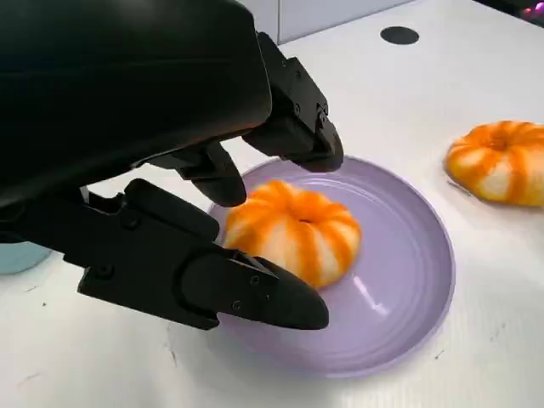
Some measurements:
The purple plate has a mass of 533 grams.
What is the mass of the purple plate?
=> 533 grams
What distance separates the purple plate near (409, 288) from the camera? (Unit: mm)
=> 264 millimetres
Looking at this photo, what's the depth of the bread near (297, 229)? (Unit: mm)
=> 246 millimetres
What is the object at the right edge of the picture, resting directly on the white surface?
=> An orange and cream bread-like item
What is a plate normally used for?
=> A plate is normally used for holding or serving food.
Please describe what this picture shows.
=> A black robotic gripper is positioned over a round orange and cream bread-like item on a purple plate, with a similar item lying to the right on a white surface.
